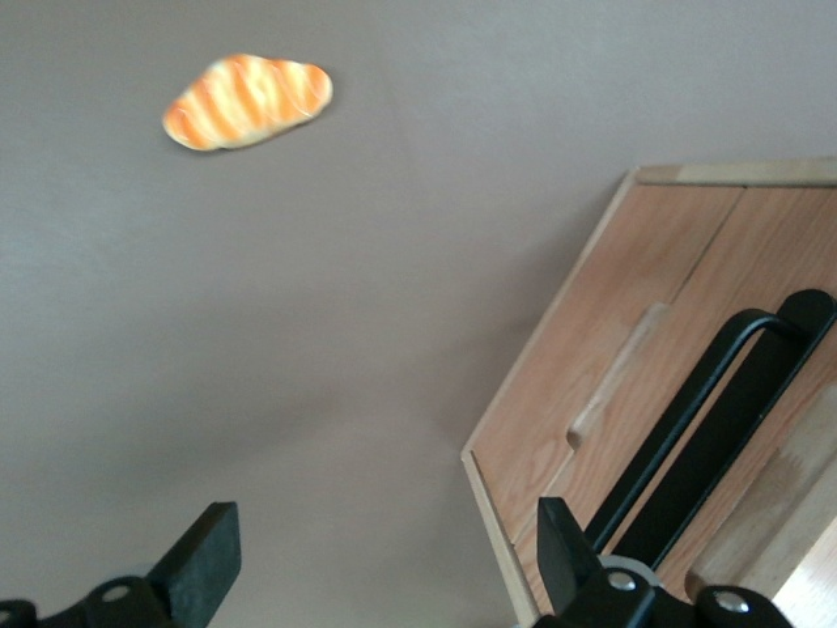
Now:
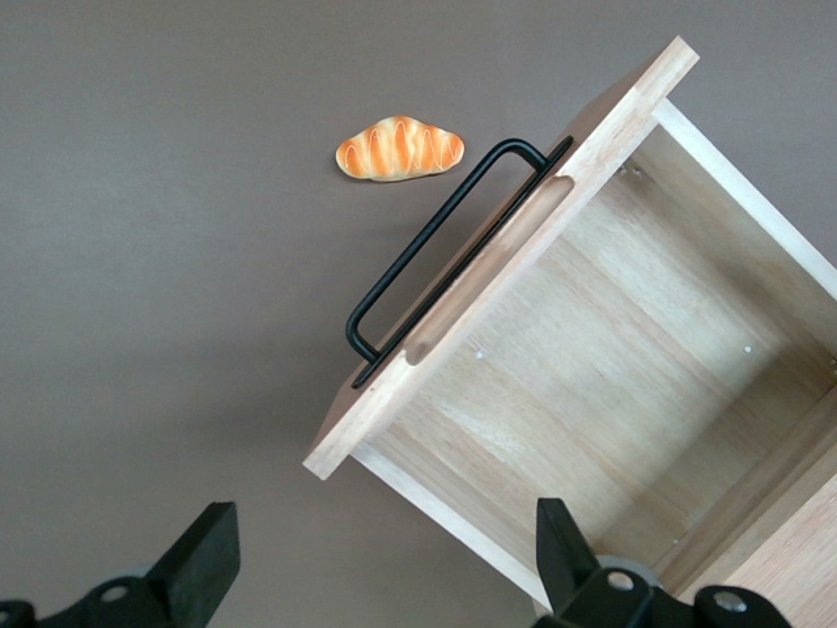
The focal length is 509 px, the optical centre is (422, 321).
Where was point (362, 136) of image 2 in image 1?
[191, 94]
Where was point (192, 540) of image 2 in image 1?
on the gripper
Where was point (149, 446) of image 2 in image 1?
[55, 527]
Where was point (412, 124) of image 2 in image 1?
[252, 64]
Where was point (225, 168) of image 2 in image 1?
[25, 174]
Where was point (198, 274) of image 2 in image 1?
[40, 317]
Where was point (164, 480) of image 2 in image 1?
[86, 558]
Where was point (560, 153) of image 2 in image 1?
moved
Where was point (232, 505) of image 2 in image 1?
on the gripper
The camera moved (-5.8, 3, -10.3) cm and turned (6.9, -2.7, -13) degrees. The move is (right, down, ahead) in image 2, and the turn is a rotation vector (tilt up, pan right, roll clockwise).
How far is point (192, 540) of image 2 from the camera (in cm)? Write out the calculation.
Match in image 1: it moves with the camera, so can't triangulate
Depth: about 12.2 cm
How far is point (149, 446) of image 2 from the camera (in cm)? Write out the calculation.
Match in image 1: (55, 527)
Lens distortion: small
With the camera's turn undone = (55, 527) rotated by (-6.9, 2.7, 13) degrees = (31, 504)
Shift in x = 31 - 149 = -118 px
Pixels from centre = 31 - 422 = -391 px
Depth = (focal length * move right - pixels from centre * move ahead) / shift = (509 * (-5.8) - (-391) * (-10.3)) / (-118) = (-2952.2 - 4027.3) / (-118) = -6979.5 / (-118) = 59.1 cm
